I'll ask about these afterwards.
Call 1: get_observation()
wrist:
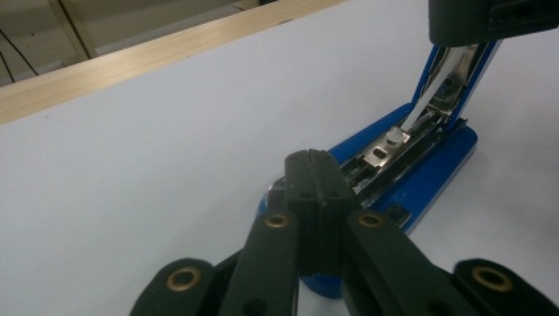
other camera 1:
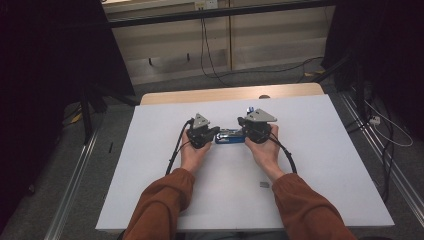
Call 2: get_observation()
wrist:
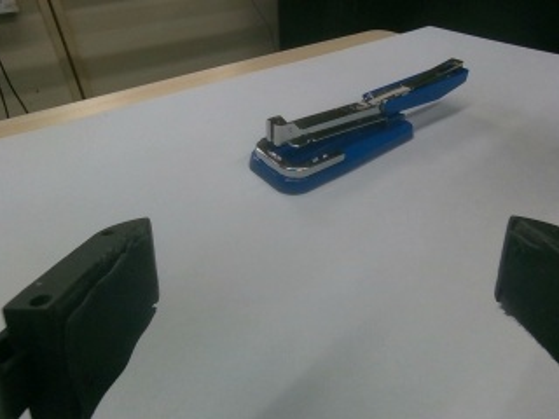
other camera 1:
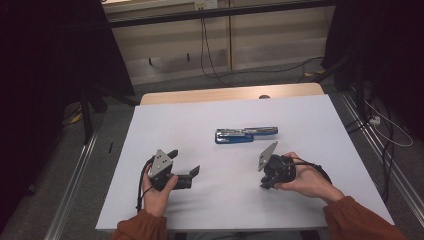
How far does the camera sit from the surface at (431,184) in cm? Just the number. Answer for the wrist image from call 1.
14.2

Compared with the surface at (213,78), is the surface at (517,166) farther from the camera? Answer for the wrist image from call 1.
no

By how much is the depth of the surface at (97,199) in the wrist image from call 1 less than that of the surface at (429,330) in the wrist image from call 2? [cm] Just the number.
2.4

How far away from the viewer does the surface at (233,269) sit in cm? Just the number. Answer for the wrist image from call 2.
20.2

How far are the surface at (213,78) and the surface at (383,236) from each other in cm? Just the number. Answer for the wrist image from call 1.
19.4

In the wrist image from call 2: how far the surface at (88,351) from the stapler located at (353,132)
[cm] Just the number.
24.5

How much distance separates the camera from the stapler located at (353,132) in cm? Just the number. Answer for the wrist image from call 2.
28.0

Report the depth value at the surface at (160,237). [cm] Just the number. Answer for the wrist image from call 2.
22.2

